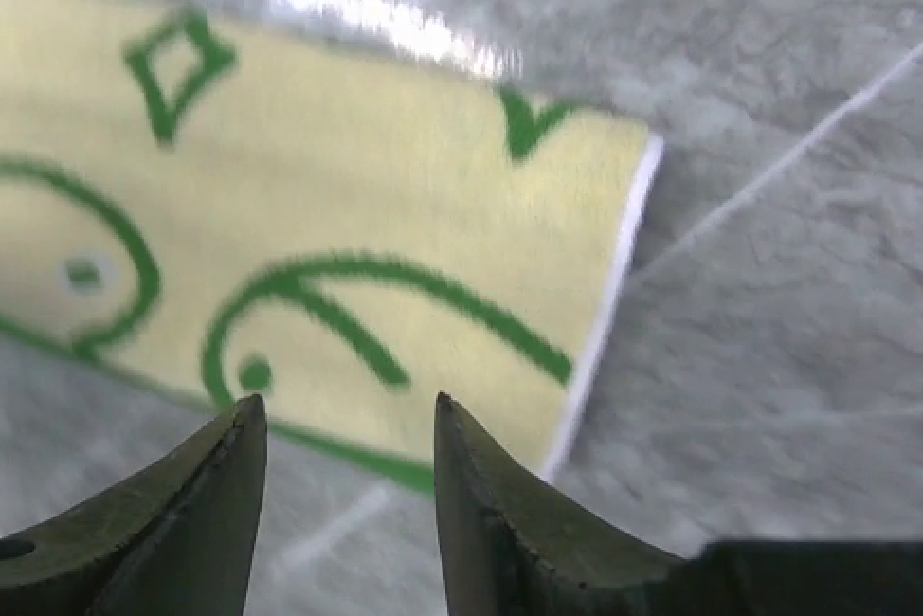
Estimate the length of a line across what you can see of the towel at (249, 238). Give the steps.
True span ≈ 12.3 cm
Edge pixels: (207, 403), (300, 41)
Span in the image = √((300 - 207)² + (403 - 41)²) = 374 px
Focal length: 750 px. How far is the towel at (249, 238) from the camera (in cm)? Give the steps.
Depth = focal length × true span / span in the image = 750 × 12.3 / 374 = 24.7 cm
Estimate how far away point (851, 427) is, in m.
0.22
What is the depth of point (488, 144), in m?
0.21
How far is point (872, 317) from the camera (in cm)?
21.4
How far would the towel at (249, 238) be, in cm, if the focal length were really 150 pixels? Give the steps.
Depth = focal length × true span / span in the image = 150 × 12.3 / 374 = 4.9 cm
